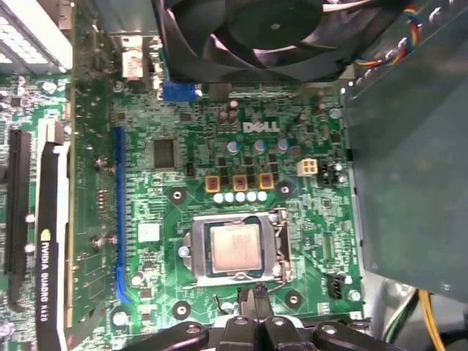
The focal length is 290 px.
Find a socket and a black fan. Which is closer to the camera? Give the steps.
Socket: at (194, 251), depth ~ 19.2 cm
Black fan: at (248, 36), depth ~ 12.0 cm
Depths: 12.0 < 19.2
Closer: black fan
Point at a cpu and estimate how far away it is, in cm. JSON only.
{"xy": [235, 248], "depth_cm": 19.1}
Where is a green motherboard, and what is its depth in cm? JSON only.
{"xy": [308, 220], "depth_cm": 20.6}
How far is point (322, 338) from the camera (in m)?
0.096
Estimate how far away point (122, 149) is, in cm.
19.1
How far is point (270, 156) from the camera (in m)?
0.208
